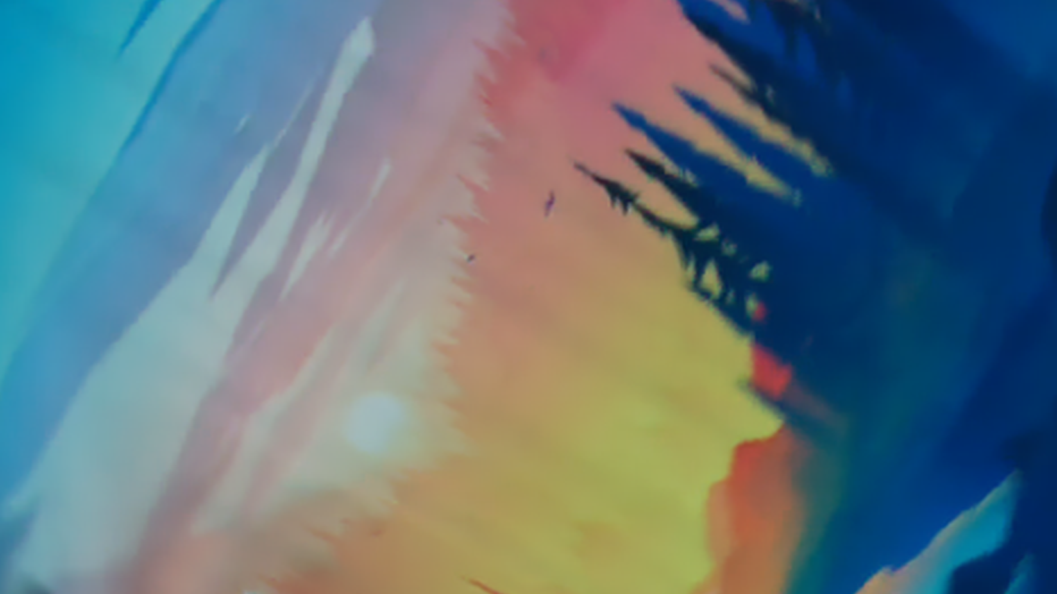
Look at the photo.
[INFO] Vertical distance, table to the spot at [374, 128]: 0.0 centimetres
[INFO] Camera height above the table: 34.5 centimetres
